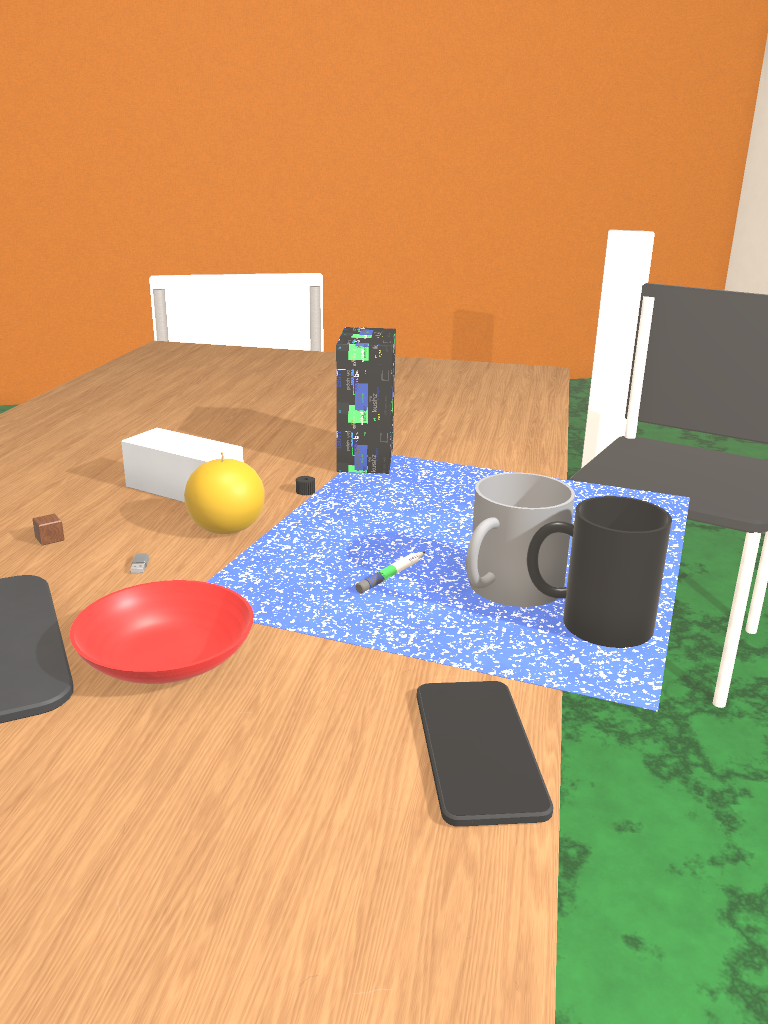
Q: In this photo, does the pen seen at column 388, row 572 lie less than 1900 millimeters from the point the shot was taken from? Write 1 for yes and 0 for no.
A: 1
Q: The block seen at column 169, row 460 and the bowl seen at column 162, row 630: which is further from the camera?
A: The block
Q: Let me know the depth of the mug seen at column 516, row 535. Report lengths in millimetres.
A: 772 millimeters
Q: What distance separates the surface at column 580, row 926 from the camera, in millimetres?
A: 1423 millimeters
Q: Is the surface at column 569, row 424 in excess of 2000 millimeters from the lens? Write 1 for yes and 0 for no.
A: 1
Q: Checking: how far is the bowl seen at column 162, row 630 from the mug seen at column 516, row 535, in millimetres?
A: 315 millimeters
